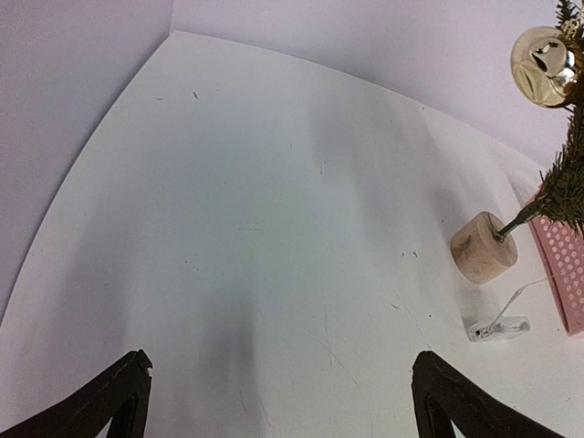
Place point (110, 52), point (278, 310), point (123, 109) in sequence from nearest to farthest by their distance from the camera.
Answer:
point (278, 310) < point (110, 52) < point (123, 109)

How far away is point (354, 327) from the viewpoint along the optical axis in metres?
0.243

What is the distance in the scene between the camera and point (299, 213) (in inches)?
11.71

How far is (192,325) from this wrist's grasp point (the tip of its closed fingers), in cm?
13.4

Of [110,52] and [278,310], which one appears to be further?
[110,52]

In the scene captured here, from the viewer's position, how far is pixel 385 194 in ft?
1.156

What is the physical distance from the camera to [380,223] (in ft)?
1.055

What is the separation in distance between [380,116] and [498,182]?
26.3 cm

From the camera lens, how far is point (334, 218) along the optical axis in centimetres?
30.6

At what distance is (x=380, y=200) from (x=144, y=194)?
0.250 metres

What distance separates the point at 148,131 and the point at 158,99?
0.061 m

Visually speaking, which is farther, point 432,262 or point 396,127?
point 396,127

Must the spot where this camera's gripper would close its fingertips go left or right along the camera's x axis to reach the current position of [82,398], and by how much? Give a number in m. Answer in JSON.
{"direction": "left", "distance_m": 0.051}

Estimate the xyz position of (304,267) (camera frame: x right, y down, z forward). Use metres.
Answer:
(0.018, 0.046, 0.263)

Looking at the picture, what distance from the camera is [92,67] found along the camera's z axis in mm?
237

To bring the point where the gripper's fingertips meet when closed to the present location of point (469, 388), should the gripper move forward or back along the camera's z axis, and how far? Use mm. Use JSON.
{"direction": "back", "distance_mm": 28}

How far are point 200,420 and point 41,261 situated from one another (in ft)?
0.555

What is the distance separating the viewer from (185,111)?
33.8cm

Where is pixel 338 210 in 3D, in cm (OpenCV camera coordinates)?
(5.6, -0.4, 31.4)

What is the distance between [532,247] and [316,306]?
418 mm

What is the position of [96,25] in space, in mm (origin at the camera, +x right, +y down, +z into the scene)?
(-170, -172, 211)

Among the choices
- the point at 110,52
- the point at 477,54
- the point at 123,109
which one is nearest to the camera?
the point at 110,52

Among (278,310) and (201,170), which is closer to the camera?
(278,310)

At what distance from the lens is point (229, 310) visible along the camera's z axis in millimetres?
222

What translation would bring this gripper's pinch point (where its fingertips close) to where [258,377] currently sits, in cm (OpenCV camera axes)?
(-1.7, 6.2, 10.5)

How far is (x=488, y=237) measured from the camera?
29.2cm

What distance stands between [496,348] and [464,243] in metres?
0.128
